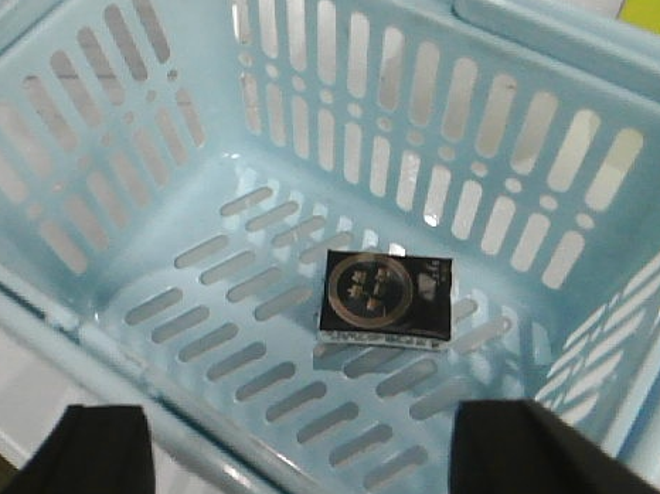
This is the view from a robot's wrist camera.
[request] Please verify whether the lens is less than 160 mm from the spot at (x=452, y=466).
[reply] Yep
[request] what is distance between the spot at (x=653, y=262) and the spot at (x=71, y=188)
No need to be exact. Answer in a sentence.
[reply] From the spot at (x=653, y=262) to the spot at (x=71, y=188) it is 288 mm.
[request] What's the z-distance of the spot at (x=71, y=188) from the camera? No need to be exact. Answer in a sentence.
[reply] The spot at (x=71, y=188) sits 378 mm from the camera.
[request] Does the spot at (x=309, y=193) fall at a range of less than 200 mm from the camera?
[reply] Nope
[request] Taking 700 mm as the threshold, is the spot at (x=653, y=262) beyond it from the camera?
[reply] Nope
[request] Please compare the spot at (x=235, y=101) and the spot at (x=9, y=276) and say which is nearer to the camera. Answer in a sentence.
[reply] Of the spot at (x=235, y=101) and the spot at (x=9, y=276), the lower depth value goes to the spot at (x=9, y=276).
